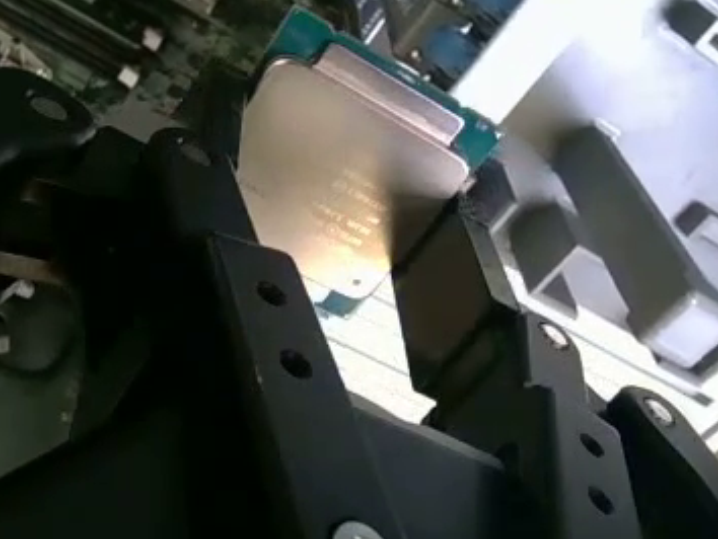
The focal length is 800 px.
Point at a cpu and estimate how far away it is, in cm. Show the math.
Location: (343, 189)
Opposite edges: (244, 111), (424, 228)
Size in pixels = √((424 - 244)² + (228 - 111)²) = 215 px
True size ≈ 4.1 cm
Distance from the camera = focal length · true size / size in pixels = 800 · 4.1 / 215 = 15.3 cm
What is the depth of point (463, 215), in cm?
14.6
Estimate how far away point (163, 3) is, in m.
0.346
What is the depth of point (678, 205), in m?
0.423
